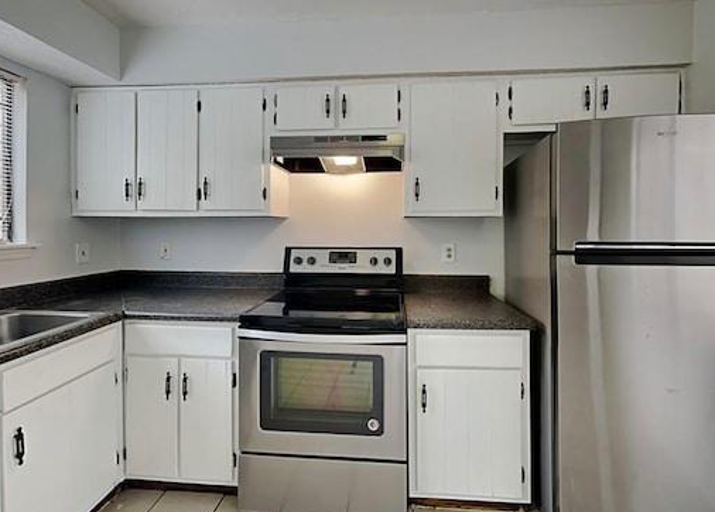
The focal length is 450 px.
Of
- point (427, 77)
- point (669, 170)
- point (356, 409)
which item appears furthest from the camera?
point (427, 77)

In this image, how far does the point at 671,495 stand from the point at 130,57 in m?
3.18

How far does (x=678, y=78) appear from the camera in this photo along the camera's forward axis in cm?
215

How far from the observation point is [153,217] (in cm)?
260

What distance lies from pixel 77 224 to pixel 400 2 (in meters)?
2.12

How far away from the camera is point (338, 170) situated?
2.55m

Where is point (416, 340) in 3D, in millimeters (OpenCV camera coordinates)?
(260, 371, 1970)

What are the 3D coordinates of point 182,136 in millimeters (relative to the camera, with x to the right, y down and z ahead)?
(-947, -650, 2461)

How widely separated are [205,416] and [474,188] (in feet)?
5.59

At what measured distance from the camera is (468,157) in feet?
7.46

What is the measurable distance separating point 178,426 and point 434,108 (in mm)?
1989

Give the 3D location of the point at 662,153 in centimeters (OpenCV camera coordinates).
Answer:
(109, -37, 158)

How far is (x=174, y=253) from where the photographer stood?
285cm

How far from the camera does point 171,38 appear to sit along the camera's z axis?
242 cm

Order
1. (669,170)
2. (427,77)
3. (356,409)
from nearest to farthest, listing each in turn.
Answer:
(669,170) → (356,409) → (427,77)

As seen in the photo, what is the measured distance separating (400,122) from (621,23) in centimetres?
116

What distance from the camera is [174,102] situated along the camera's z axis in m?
2.46

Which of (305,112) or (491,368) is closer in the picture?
(491,368)

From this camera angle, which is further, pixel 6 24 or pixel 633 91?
pixel 633 91

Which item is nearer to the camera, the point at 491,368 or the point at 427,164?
the point at 491,368

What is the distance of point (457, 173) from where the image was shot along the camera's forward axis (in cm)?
228

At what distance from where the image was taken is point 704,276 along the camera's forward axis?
156 centimetres

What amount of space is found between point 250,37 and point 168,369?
67.8 inches
